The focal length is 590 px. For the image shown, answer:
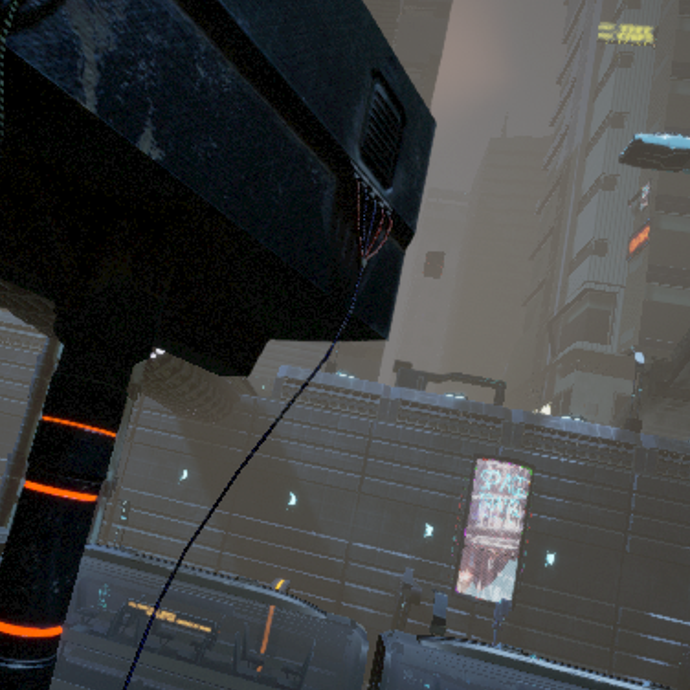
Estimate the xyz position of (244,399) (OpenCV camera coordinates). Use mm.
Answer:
(-5315, 2867, 29697)

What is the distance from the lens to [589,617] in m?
27.2

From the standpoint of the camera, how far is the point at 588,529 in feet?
92.8

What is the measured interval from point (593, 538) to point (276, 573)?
1466cm

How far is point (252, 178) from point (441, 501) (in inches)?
1102

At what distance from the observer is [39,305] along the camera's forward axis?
1246 centimetres

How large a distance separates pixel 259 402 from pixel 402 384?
26.7ft

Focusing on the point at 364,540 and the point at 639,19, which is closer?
the point at 364,540

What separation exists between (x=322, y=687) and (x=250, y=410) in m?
13.1

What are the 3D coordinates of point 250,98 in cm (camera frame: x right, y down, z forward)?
(-35, -85, 209)

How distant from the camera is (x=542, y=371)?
191ft

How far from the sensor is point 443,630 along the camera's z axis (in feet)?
51.7

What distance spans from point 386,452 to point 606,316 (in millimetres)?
31110

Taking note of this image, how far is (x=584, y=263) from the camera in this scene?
2139 inches

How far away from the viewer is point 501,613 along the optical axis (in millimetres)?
22116

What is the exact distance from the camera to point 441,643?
1184cm

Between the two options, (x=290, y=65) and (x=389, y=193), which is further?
(x=389, y=193)

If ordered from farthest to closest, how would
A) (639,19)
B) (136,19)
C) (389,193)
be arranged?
(639,19), (389,193), (136,19)

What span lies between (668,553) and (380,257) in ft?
99.8

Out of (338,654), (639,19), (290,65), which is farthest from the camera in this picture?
(639,19)

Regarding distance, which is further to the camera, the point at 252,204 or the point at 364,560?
the point at 364,560

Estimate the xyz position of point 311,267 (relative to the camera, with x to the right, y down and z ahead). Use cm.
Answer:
(-16, -31, 243)

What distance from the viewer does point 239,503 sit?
93.2 feet
